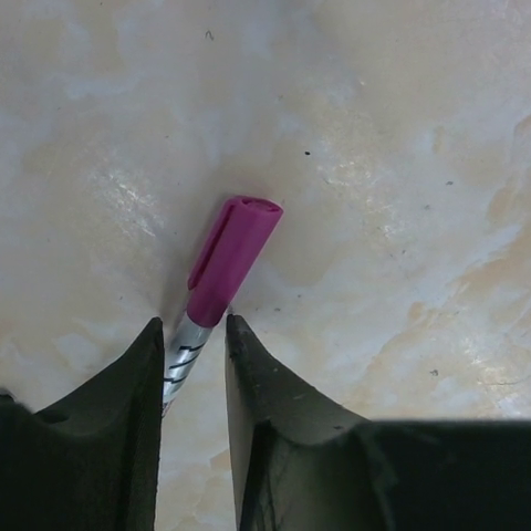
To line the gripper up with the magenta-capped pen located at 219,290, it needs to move 6 mm right.
